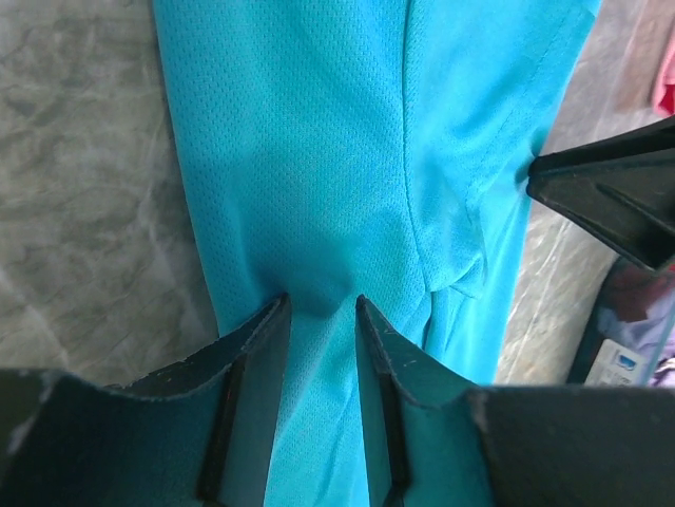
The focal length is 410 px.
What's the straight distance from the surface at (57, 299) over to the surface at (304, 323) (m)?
Approximately 0.079 m.
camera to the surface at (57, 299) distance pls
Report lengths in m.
Approximately 0.101 m.
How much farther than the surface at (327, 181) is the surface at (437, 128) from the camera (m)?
Approximately 0.034 m.
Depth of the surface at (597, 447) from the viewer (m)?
Approximately 0.031 m.
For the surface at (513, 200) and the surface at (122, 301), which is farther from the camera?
The surface at (513, 200).
